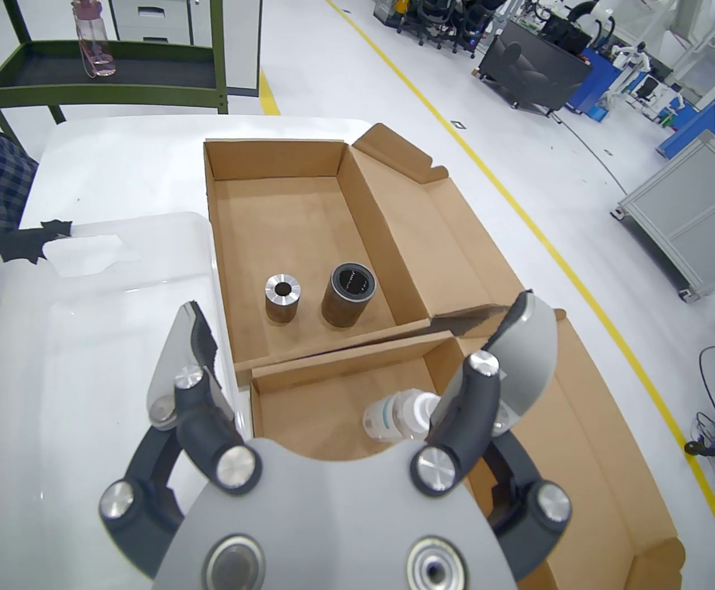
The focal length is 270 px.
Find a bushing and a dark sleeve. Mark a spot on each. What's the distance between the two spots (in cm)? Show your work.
Bushing: at (282, 299), depth ~ 28.7 cm
Dark sleeve: at (347, 302), depth ~ 28.5 cm
Difference across the image ~ 6.9 cm
Depth difference = 28.7 - 28.5 = 0.2 cm
Straight-line distance = sqrt(difference across the image**2 + depth difference**2) = sqrt(6.9**2 + 0.2**2) = 6.9 cm
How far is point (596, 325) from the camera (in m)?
1.382
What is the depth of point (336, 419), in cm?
28.4
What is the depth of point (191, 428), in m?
0.070
